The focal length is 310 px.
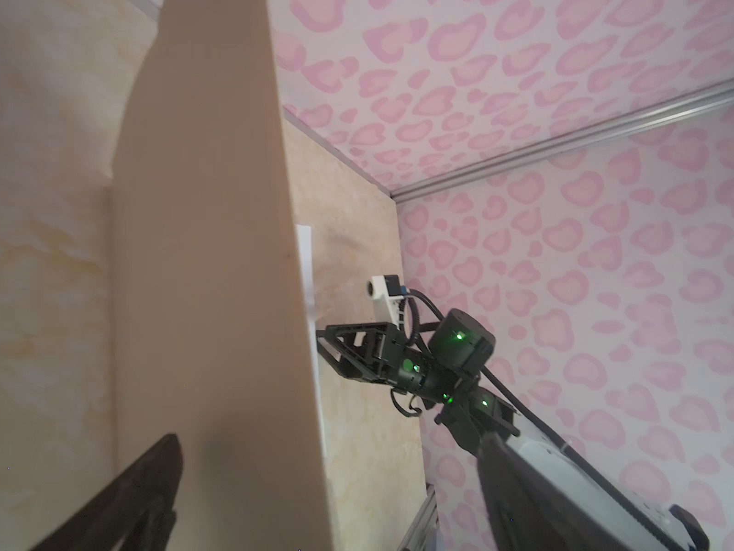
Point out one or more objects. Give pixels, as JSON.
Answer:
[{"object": "folder", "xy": [203, 286]}]

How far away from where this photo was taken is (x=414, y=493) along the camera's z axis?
2.308 feet

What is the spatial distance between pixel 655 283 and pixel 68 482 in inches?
36.18

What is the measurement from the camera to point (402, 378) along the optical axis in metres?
0.41

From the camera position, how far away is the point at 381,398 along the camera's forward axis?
2.055ft

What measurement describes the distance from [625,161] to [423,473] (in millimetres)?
779

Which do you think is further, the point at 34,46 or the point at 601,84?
the point at 601,84

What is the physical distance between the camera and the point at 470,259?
0.83 metres

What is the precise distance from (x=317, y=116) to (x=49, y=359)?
49.1 cm

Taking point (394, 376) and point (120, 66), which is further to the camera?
point (394, 376)

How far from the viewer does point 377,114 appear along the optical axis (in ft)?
1.84

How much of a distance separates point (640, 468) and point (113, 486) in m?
0.91

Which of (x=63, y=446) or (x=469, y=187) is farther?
(x=469, y=187)

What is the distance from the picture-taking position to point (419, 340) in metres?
0.45

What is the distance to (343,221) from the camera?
584 mm

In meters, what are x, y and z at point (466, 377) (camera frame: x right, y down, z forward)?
(0.122, 0.121, 0.410)

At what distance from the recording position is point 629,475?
2.257 feet

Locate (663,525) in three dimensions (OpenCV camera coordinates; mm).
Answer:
(299, 238, 358)
